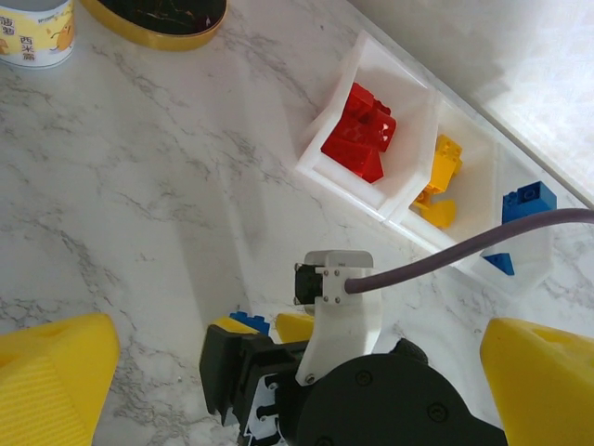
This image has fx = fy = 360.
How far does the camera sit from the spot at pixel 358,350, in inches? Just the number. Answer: 8
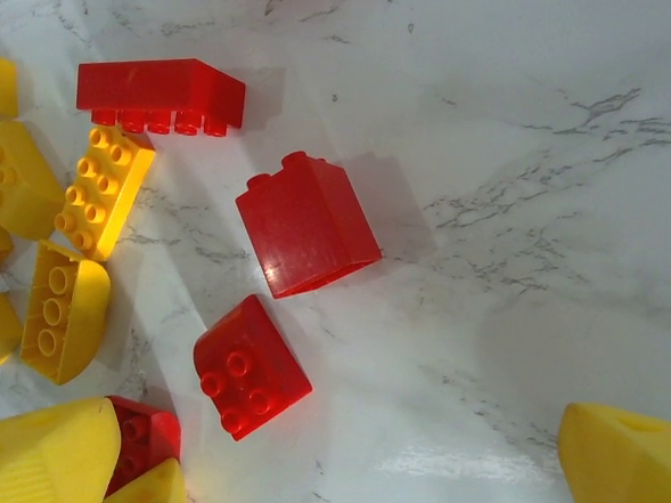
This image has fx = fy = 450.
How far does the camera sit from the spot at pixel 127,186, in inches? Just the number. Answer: 8
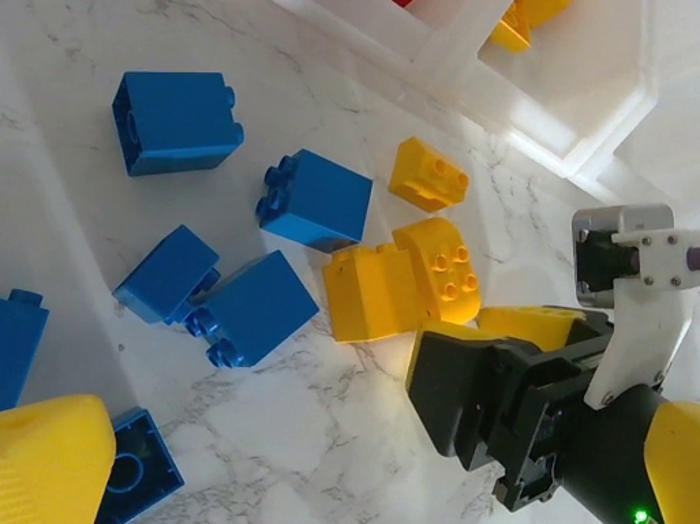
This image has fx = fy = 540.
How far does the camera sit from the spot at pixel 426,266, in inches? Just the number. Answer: 11
